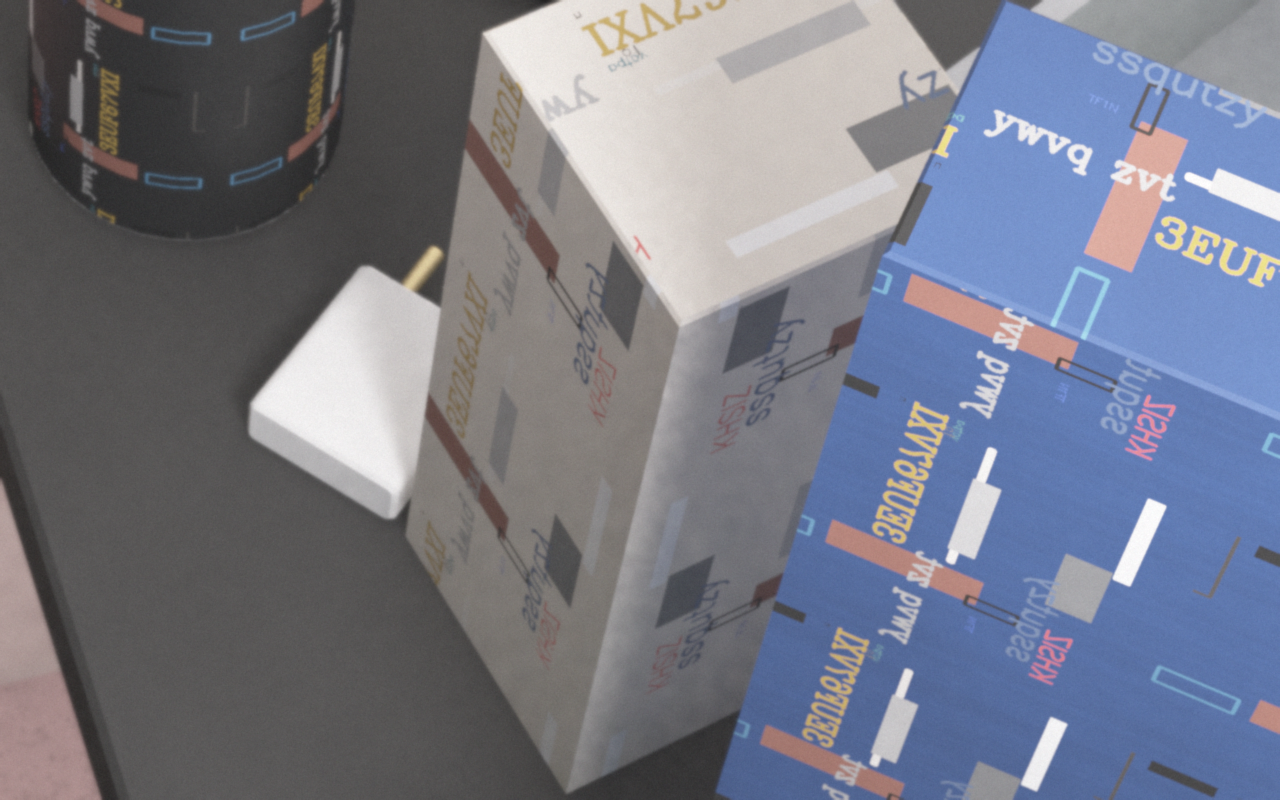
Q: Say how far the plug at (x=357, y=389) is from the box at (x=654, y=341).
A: 19.4 cm
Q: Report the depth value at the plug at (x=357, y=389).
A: 98.7 cm
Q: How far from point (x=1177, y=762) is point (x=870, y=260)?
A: 12.5 cm
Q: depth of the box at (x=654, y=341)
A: 80.5 cm
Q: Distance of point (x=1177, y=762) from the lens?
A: 73.7 cm
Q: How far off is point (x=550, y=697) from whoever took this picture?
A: 94.0 cm
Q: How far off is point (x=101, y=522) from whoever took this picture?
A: 97.9 cm
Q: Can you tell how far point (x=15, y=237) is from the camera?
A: 101.5 cm
